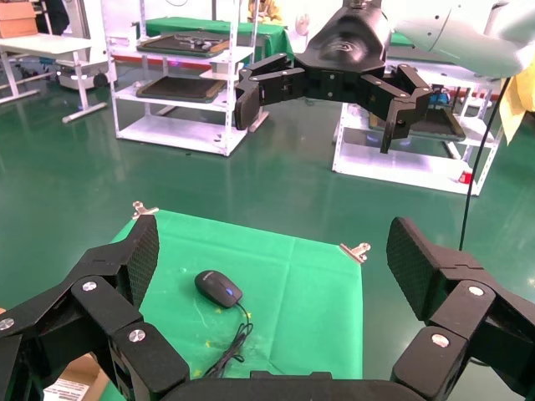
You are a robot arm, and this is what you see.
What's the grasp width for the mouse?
About 5 centimetres.
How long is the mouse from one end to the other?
Roughly 9 centimetres at its longest.
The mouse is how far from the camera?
I'd say 67 centimetres.
